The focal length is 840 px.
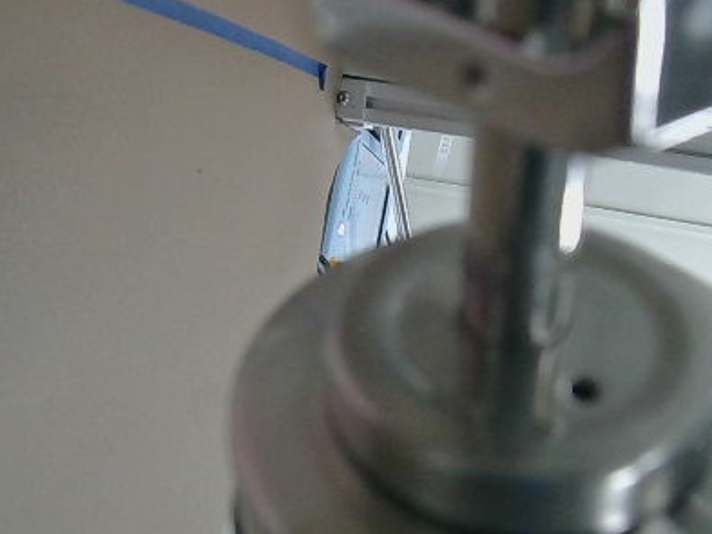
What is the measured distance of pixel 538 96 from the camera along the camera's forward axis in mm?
92

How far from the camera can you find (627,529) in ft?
0.334

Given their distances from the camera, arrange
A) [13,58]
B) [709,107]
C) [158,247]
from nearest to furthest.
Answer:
[709,107] < [13,58] < [158,247]

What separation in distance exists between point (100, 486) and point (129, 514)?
1.62 inches

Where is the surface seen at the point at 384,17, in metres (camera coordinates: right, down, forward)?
(0.003, -0.030, 0.100)

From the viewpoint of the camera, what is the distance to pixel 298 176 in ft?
1.905

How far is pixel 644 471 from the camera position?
9.9 centimetres

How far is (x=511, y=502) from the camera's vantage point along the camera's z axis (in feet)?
0.325

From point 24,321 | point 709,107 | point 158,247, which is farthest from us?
point 158,247

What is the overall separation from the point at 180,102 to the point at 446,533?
0.341 metres

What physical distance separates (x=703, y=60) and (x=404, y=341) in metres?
0.051

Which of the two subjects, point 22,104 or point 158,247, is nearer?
point 22,104

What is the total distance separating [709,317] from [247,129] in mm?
401

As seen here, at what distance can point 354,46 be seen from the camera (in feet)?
0.344

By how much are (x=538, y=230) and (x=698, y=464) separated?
0.036 m

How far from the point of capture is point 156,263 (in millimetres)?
417

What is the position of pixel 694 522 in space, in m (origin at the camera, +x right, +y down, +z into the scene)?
(0.043, 0.032, 0.103)

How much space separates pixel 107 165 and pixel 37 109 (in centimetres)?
5.3

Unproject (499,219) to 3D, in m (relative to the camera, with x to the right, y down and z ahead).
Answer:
(0.018, -0.006, 0.104)

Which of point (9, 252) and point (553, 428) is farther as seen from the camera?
point (9, 252)

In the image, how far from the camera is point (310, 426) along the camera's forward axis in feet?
0.375

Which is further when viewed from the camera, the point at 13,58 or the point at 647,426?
the point at 13,58

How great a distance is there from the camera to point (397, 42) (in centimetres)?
10.1
